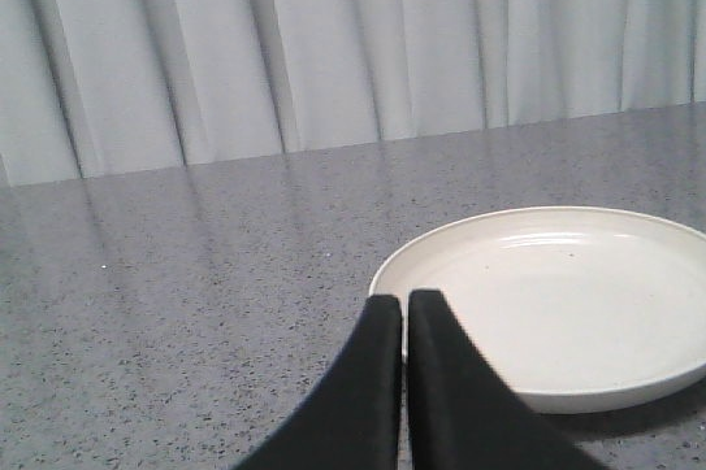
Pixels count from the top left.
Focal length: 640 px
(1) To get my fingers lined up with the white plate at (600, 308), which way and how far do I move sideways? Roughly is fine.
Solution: right 113 mm
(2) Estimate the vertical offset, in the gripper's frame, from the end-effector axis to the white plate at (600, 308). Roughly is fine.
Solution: down 124 mm
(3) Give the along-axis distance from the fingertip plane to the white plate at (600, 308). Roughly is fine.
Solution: approximately 196 mm
